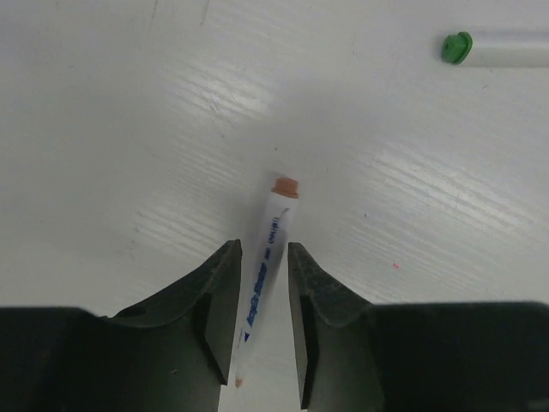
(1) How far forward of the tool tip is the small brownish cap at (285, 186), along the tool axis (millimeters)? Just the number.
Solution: 27
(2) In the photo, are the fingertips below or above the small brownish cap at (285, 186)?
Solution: below
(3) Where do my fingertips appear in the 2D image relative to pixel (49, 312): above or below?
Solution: above
